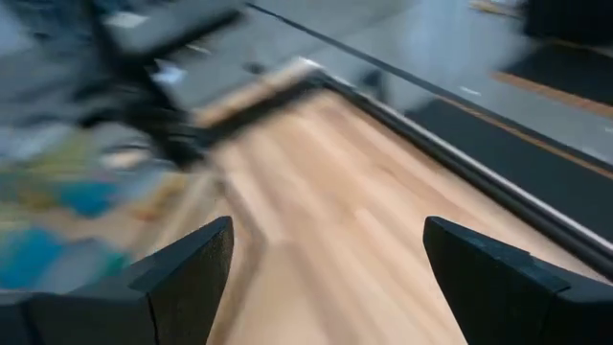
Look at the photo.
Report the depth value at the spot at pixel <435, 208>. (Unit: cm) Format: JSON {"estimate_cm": 42.9}
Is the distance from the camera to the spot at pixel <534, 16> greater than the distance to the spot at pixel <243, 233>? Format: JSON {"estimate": true}
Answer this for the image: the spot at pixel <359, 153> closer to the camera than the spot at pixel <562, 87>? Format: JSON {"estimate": true}
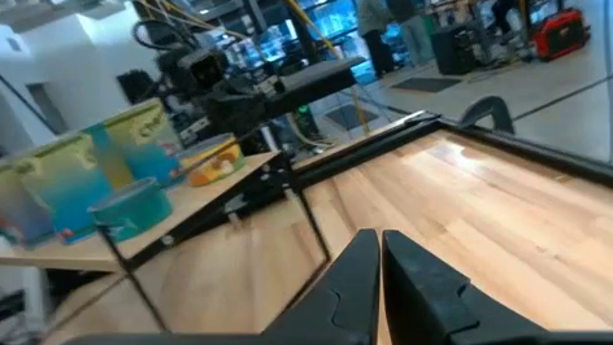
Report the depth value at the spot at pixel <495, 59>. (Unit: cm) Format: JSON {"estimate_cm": 483.7}
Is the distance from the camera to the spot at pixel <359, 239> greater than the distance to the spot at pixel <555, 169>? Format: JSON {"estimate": false}
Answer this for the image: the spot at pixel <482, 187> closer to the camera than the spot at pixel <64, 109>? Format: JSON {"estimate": true}
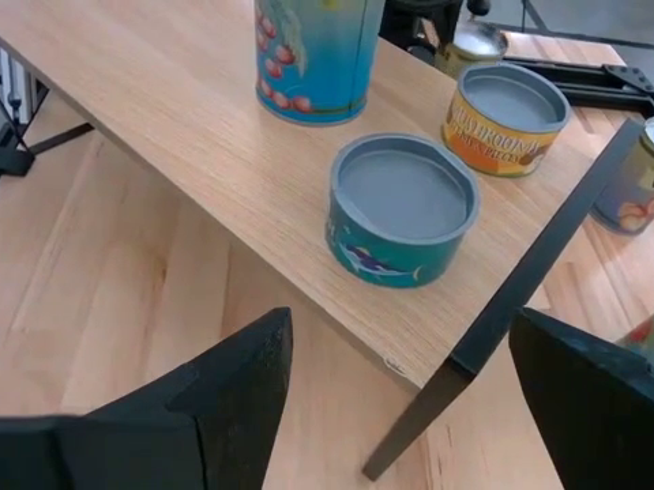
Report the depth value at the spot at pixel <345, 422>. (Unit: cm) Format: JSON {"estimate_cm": 29.8}
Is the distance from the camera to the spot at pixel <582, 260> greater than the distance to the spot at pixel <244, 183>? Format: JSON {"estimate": true}
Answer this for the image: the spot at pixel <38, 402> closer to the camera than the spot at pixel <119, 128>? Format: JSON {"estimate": false}
